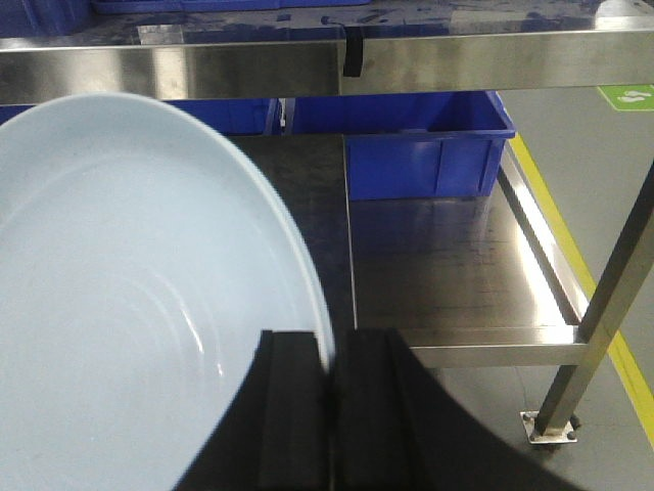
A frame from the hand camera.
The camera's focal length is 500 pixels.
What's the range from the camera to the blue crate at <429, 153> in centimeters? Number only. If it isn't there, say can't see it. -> 114.3
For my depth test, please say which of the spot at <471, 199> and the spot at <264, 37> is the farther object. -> spot at <471, 199>
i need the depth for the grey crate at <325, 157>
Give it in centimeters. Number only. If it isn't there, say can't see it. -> can't see it
